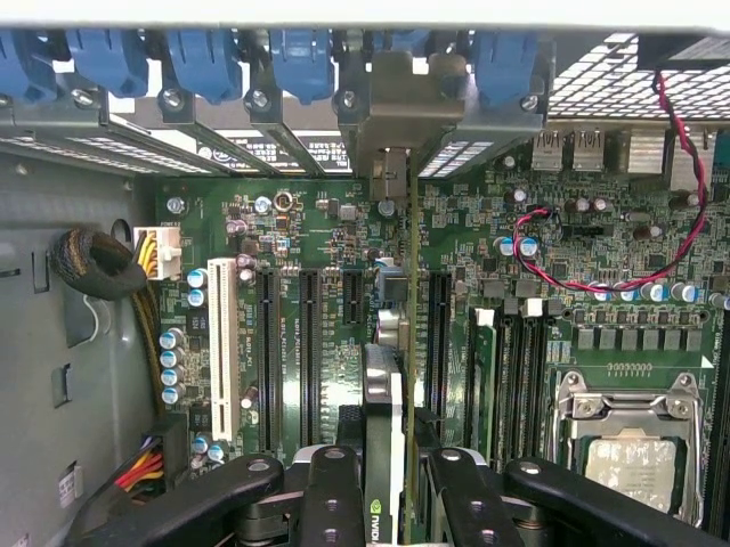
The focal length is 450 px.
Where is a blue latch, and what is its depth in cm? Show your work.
Position in the image: (302, 58)
Edge pixels: (273, 67), (330, 64)
Apparent size = √((330 - 273)² + (67 - 64)²) = 57 px
True size ≈ 1.2 cm
Distance from the camera = focal length × true size / apparent size = 450 × 1.2 / 57 = 9.5 cm
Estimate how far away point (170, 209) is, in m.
0.214
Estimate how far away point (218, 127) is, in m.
0.109
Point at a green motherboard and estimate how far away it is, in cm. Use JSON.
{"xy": [284, 227], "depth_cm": 21.5}
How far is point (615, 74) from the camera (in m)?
0.121
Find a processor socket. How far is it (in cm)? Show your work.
Position in the image: (627, 445)
Edge pixels: (548, 447), (699, 449)
Apparent size = √((699 - 548)² + (449 - 447)²) = 151 px
True size ≈ 7.4 cm
Distance from the camera = focal length × true size / apparent size = 450 × 7.4 / 151 = 22.1 cm
